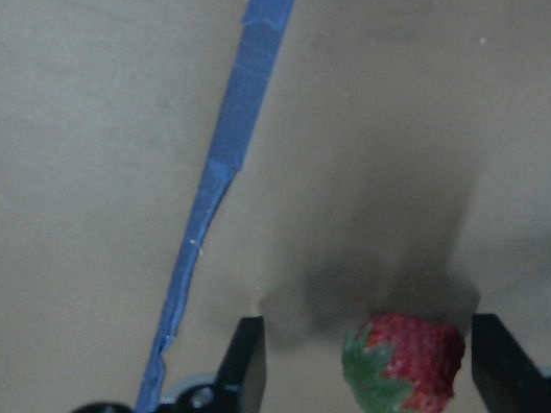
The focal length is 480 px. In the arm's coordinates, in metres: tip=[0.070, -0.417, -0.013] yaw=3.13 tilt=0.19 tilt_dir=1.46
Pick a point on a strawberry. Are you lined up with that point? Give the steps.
Strawberry: at (402, 361)
Going straight down, the gripper lands at: (367, 338)
Offset right in the image: about 0.009 m
Offset up in the image: about 0.012 m (as if seen from straight overhead; perspective puts the point's pixel below the landing spot)
Image right, in the arm's axes = (cos(yaw), sin(yaw)) = (cos(3.13), sin(3.13)) = (-1.000, 0.012)
Image up, in the arm's axes = (-sin(yaw), cos(yaw)) = (-0.012, -1.000)
Move = offset right * image right + offset up * image up = 0.009 * (-1.000, 0.012) + 0.012 * (-0.012, -1.000) = (-0.009, -0.012) m
Target = tip + move = (0.070, -0.417) + (-0.009, -0.012) = (0.061, -0.429) m
Distance to move = sqrt((-0.009)^2 + (-0.012)^2) = 0.015 m
Lined up (within 0.02 m)? 0.015 < 0.02, so yes
